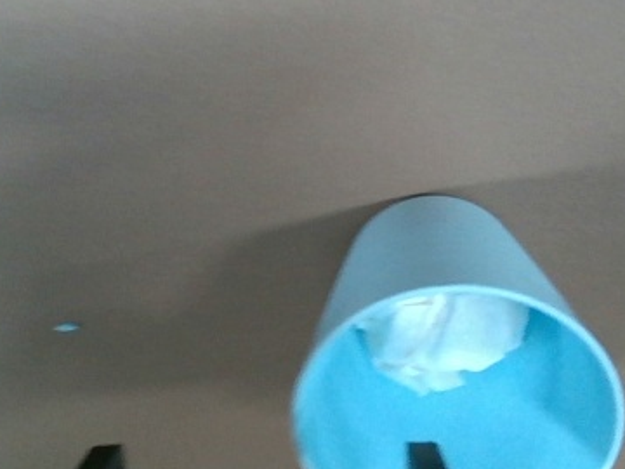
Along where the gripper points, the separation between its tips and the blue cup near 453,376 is 5 cm.
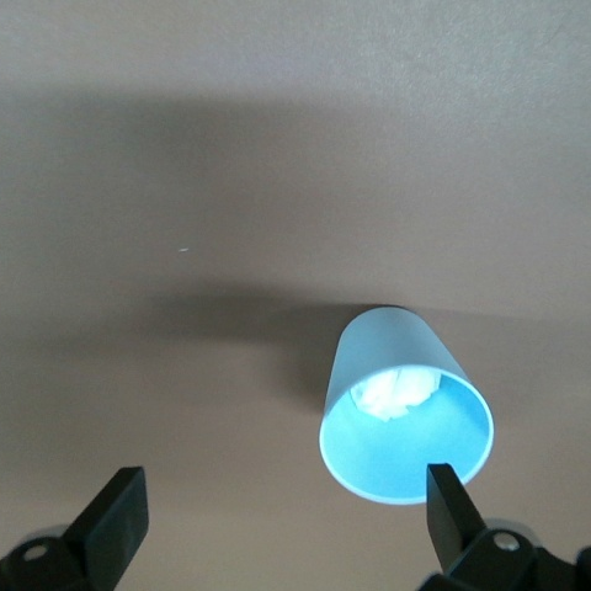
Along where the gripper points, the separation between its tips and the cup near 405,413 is 10 cm.
